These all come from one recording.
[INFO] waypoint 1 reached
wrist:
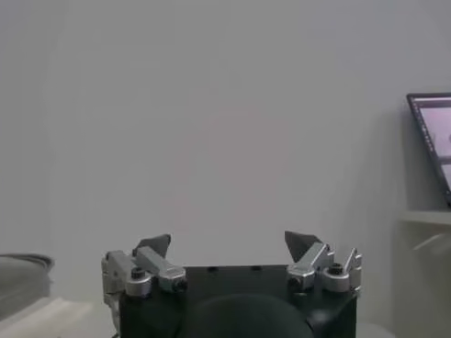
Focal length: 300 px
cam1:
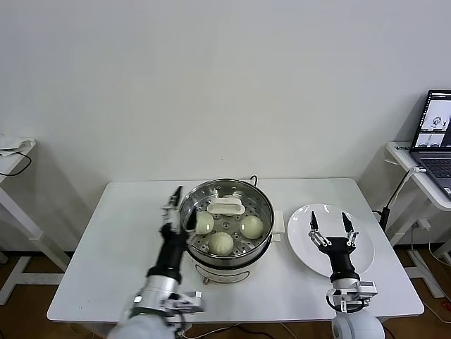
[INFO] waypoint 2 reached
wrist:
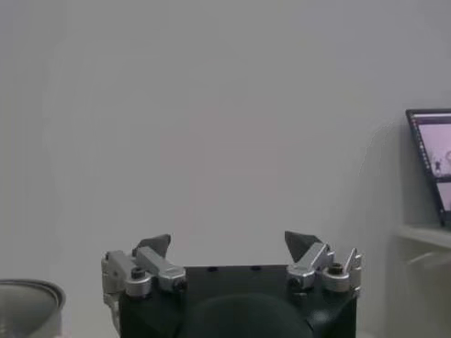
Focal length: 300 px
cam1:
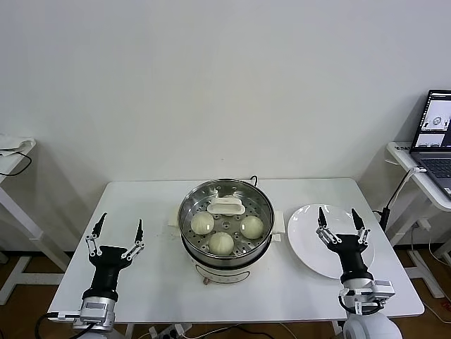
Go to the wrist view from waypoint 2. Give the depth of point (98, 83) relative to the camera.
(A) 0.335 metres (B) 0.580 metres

(B) 0.580 metres

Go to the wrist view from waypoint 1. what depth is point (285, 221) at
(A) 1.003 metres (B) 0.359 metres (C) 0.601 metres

(C) 0.601 metres

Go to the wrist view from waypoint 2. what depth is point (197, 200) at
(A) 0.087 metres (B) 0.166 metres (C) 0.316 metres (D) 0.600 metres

(D) 0.600 metres

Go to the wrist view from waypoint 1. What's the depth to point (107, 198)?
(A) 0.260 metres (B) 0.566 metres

(B) 0.566 metres

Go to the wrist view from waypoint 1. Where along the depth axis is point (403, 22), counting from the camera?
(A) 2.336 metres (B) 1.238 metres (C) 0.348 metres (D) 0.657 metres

(D) 0.657 metres

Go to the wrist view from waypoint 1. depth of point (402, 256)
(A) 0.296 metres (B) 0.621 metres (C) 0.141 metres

(B) 0.621 metres

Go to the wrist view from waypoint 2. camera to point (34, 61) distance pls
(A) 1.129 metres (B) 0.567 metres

(B) 0.567 metres

